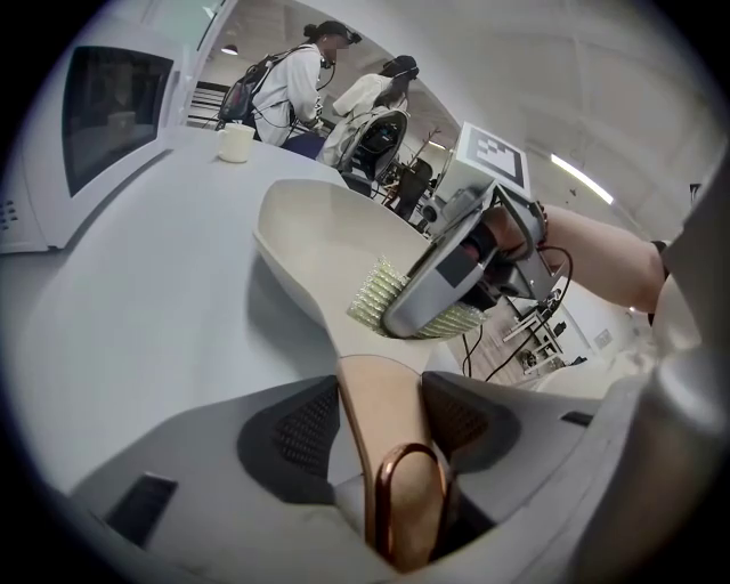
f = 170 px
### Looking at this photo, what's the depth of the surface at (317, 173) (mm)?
About 569 millimetres

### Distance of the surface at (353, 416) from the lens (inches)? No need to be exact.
About 3 inches

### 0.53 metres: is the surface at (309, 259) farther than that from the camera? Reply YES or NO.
NO

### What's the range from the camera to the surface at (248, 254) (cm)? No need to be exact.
About 20 centimetres

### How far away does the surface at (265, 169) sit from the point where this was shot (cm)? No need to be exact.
About 37 centimetres

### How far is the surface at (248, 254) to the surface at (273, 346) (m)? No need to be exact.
About 0.13 metres

